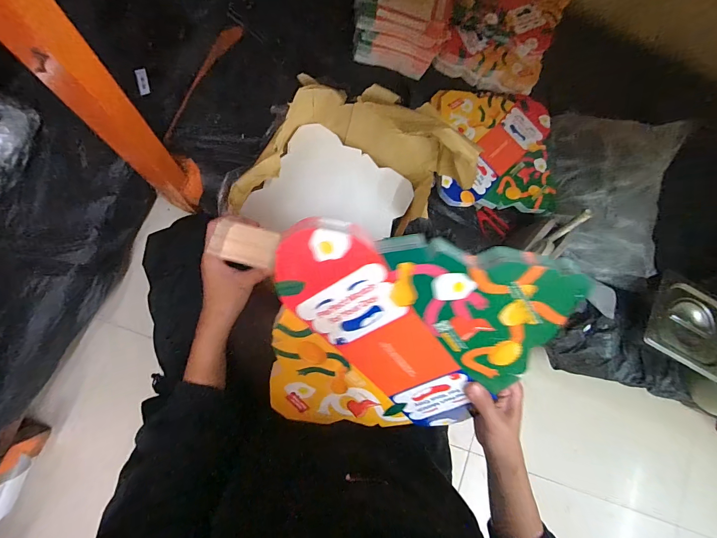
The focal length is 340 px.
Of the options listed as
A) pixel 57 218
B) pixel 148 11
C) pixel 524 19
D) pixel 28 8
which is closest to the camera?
pixel 28 8

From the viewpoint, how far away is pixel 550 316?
0.284 meters

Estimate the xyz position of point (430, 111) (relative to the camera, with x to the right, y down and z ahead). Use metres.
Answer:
(0.107, -0.232, 0.503)

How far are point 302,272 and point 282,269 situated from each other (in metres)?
0.017

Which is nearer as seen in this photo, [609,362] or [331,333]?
[331,333]

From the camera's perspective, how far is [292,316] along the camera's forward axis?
1.017 feet

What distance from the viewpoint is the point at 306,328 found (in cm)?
31.5

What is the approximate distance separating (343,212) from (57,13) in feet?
1.373

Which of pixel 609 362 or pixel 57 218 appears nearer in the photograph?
pixel 57 218

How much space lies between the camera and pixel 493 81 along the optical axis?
78.1 centimetres

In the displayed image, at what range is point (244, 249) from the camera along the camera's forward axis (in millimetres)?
343

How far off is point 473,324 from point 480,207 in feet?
1.650

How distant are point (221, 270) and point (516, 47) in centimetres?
82.5

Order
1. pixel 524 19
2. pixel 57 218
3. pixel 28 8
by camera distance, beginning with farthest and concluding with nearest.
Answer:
1. pixel 524 19
2. pixel 57 218
3. pixel 28 8

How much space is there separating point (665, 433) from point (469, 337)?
1279 mm

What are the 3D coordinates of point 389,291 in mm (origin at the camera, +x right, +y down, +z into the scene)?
(25, 18, 284)

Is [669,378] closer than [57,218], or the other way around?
[57,218]

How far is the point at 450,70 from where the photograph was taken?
30.63 inches

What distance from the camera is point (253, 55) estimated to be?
72.2 centimetres

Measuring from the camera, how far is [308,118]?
2.040 ft

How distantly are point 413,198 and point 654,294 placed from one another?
1.655ft

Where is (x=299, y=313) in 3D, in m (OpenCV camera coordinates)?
(-0.053, 0.040, 0.307)

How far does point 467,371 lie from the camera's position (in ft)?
1.093
